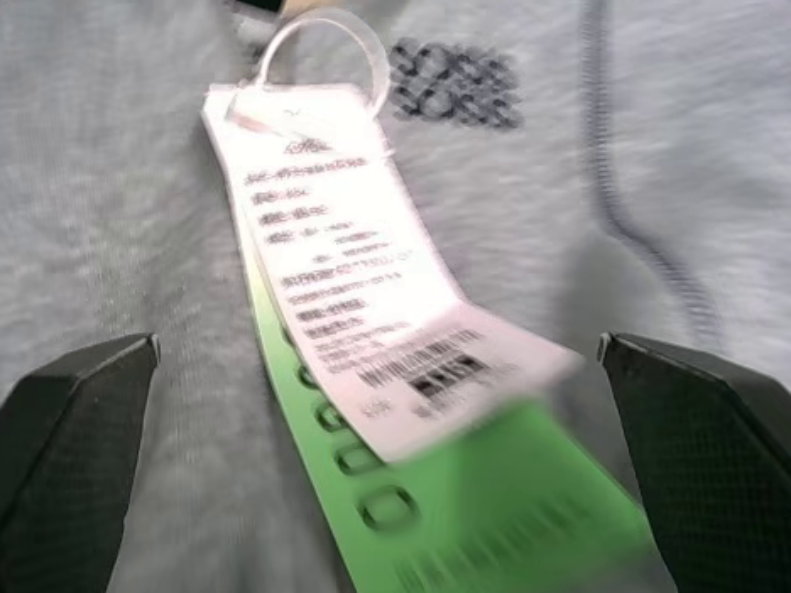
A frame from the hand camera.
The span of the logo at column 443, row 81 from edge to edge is 35 mm.
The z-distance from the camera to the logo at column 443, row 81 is 179 mm.
